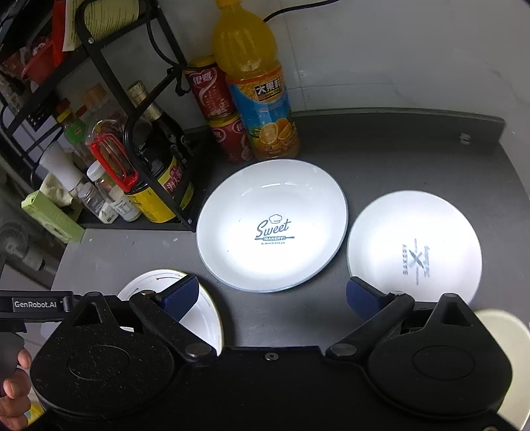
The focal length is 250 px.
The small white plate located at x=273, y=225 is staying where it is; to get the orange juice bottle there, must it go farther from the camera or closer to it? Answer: Farther
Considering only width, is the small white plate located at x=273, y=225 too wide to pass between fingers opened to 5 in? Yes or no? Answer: Yes
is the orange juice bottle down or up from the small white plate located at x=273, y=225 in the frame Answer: Up
